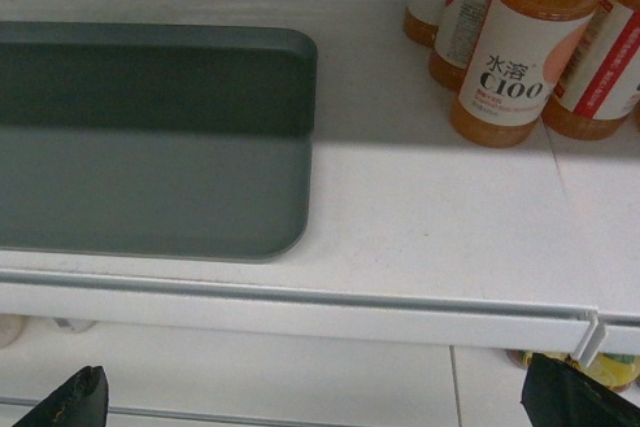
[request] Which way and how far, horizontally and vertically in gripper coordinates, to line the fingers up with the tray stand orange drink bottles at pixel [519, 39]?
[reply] Right by 14.3 centimeters and up by 2.9 centimeters
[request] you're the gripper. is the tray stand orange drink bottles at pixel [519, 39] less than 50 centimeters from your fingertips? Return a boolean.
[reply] True
